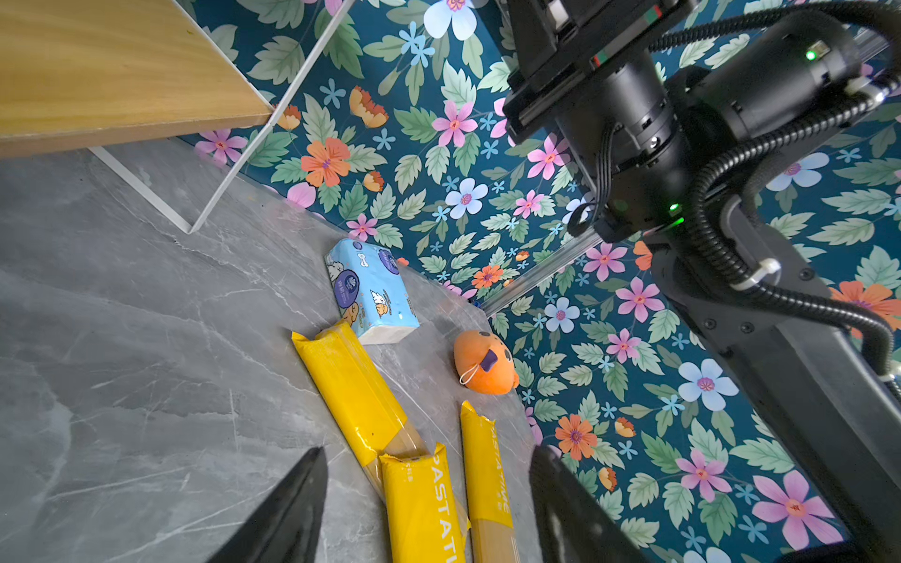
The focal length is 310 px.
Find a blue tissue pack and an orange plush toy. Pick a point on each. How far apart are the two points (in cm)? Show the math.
Blue tissue pack: pixel (364, 274), depth ≈ 43.4 cm
Orange plush toy: pixel (483, 358), depth ≈ 53.1 cm
Gap across the image ≈ 22.2 cm
Depth gap = 53.1 - 43.4 = 9.7 cm
Distance = √(gap across the image² + depth gap²) = √(22.2² + 9.7²) = 24.2 cm
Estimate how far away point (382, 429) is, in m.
0.354
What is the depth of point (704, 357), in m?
0.610
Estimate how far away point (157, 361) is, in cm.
25.3
